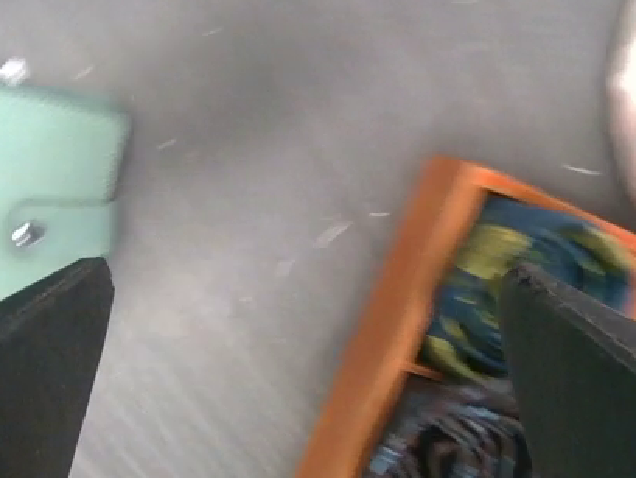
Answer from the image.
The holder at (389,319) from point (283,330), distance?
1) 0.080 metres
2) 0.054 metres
2)
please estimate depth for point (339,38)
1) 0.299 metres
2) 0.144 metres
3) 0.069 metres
1)
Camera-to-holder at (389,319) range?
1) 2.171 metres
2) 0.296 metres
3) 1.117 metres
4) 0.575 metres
2)
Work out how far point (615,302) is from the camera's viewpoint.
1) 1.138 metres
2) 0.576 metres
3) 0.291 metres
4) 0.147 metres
3)
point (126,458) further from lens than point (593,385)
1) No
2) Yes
2)
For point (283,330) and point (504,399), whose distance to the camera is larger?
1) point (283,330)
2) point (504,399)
1)
